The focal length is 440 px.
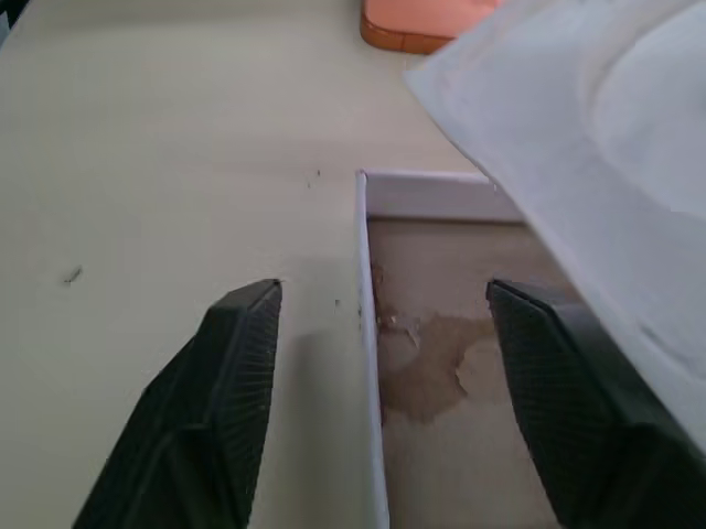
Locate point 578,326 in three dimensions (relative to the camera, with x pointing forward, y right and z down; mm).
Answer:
(68, 36, 10)

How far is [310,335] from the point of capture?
0.115 m

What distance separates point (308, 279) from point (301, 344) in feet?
0.066

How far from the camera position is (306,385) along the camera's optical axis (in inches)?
4.21

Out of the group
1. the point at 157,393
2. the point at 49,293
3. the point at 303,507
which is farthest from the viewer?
the point at 49,293

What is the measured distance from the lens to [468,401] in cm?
10.7

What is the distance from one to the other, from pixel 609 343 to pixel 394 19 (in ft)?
0.593

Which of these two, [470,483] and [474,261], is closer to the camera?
[470,483]

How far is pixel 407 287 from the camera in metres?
0.125

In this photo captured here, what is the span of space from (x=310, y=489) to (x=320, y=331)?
0.127ft

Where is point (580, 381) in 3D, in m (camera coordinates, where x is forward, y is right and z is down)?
(0.061, 0.033, 0.017)

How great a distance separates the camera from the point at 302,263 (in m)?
0.127

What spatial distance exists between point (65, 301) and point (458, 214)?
116 mm

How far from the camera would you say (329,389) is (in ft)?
0.350

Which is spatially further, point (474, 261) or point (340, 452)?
point (474, 261)

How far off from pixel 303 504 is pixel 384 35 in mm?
185

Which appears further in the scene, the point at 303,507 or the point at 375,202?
the point at 375,202

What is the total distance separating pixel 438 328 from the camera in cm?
11.8

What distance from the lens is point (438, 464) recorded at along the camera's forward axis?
9.8cm

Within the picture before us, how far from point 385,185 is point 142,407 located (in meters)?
0.088

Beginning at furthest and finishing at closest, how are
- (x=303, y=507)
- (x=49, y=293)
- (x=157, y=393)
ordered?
(x=49, y=293) → (x=303, y=507) → (x=157, y=393)

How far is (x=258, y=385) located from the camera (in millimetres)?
78

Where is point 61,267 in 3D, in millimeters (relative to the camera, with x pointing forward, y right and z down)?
(125, -83, 1)
